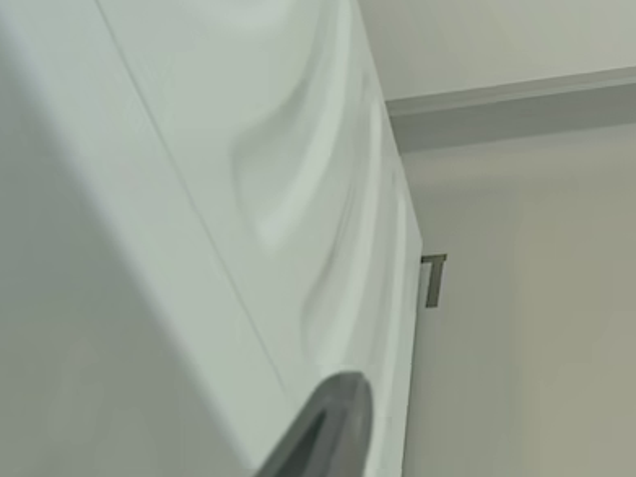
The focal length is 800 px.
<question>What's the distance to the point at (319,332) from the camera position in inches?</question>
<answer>Around 16.3 inches.</answer>
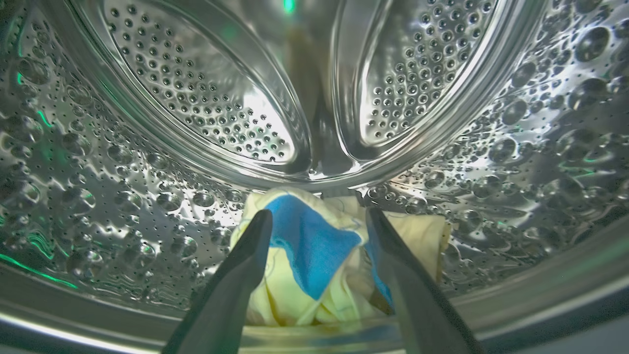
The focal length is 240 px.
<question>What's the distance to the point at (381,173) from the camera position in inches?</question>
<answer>Around 12.6 inches.</answer>
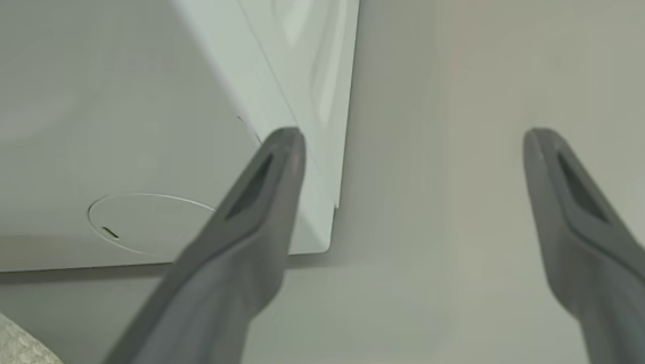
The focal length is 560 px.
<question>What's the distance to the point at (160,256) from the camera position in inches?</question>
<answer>Around 17.0 inches.</answer>
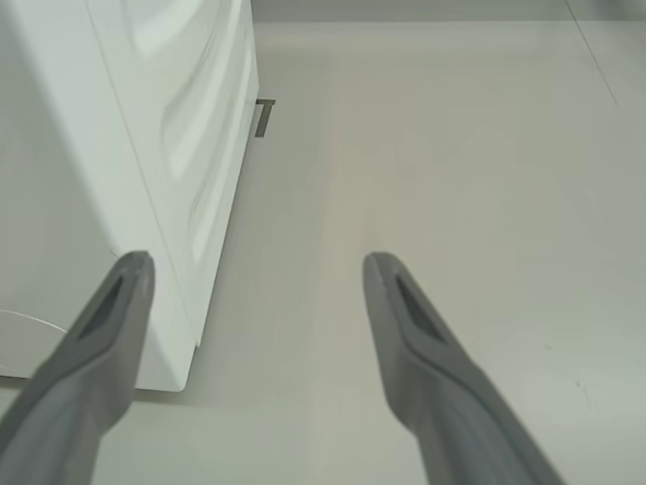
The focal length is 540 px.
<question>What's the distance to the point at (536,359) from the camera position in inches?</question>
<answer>Around 17.0 inches.</answer>
